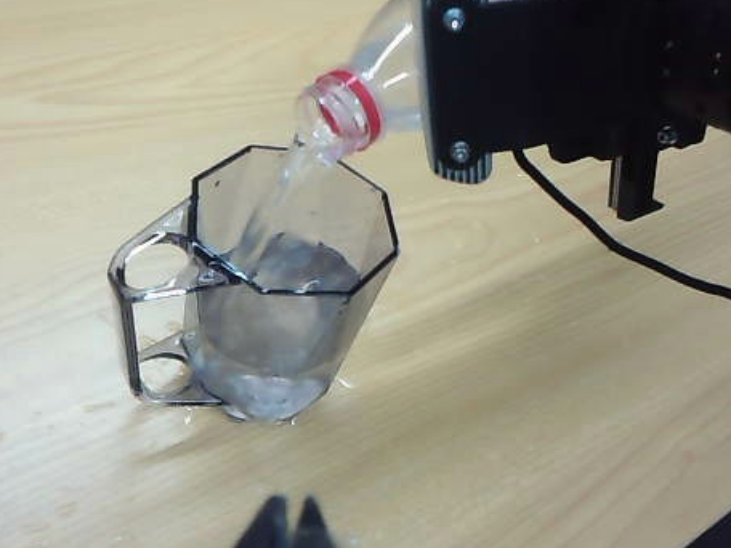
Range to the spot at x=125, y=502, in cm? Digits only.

29.2

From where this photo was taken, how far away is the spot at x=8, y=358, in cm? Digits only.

31.9

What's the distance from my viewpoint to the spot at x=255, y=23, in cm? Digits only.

54.2

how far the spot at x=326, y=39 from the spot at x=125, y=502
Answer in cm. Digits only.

38.1

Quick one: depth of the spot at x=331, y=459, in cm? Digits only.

32.5

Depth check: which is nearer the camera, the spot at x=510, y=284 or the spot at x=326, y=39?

spot at x=510, y=284

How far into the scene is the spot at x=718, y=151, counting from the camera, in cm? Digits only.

58.4

